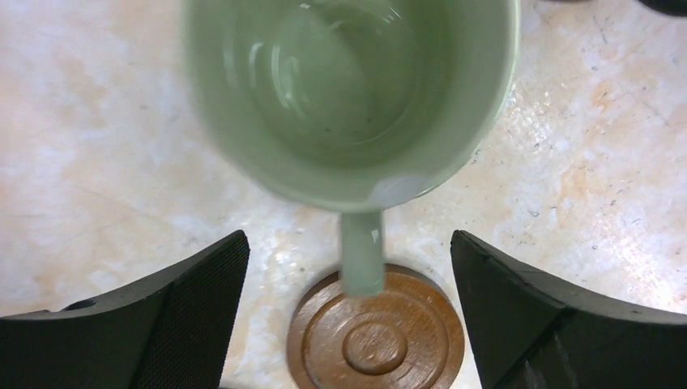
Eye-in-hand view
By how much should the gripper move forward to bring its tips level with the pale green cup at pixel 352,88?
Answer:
~7.7 centimeters
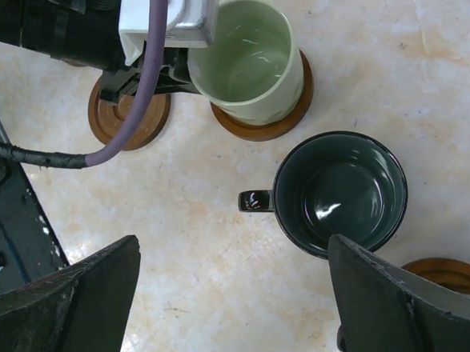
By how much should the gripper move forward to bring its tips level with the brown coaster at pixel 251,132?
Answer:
~19.6 centimeters
